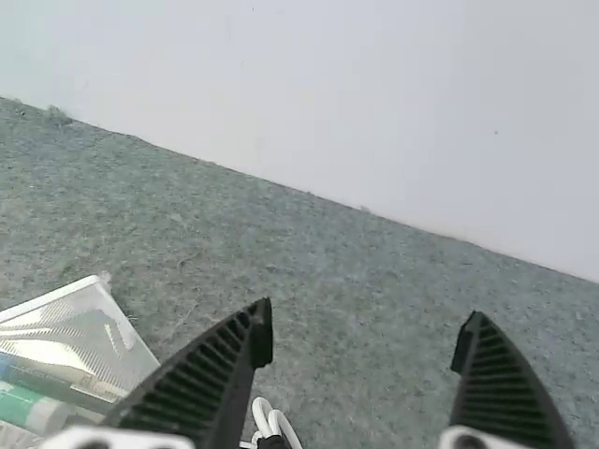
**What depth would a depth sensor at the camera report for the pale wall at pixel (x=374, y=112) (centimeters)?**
approx. 40.2 centimetres

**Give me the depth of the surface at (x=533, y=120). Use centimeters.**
approx. 35.7 centimetres

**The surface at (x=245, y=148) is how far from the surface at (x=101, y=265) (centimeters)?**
approx. 20.6 centimetres

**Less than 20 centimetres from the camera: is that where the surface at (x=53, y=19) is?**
nope

